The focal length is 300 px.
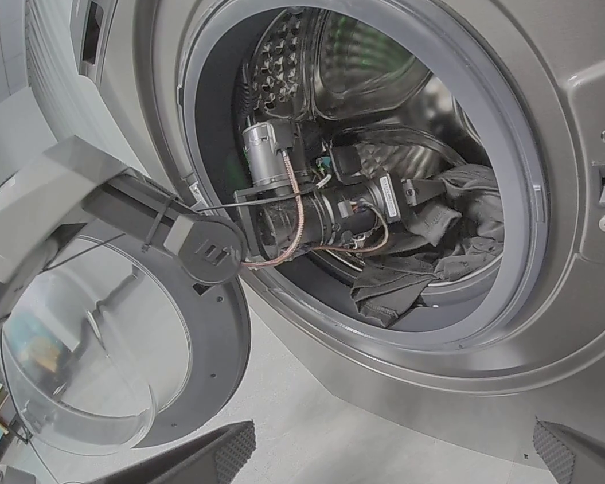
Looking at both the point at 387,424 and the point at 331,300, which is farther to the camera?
the point at 387,424

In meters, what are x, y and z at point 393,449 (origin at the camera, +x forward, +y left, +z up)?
(0.454, -0.149, -0.385)

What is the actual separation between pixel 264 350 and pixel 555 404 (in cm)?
89.3

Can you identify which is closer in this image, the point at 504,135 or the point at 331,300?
the point at 504,135

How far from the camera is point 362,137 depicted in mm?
511

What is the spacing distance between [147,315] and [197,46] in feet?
1.005

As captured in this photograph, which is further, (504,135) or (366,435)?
(366,435)

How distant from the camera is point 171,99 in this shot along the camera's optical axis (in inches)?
10.95

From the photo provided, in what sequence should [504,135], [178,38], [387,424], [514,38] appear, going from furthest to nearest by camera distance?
[387,424] → [178,38] → [504,135] → [514,38]

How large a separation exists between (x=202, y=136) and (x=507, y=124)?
0.257m

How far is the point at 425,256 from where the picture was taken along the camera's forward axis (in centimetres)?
33.6

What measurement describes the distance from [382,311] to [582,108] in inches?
10.80

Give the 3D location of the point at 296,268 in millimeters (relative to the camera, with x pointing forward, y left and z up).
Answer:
(375, 8, -32)

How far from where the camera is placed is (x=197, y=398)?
0.422 metres

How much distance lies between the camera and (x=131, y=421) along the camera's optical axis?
321 millimetres

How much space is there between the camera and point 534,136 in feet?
0.320

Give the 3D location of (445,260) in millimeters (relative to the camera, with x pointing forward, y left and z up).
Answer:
(309, -159, -19)

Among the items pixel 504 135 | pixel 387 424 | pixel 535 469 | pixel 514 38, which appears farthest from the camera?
pixel 387 424

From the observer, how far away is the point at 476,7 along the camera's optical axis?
8.7cm

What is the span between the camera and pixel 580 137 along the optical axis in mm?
84

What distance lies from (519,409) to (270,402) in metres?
0.674

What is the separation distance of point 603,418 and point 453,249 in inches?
9.46

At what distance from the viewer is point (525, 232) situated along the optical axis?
120 millimetres
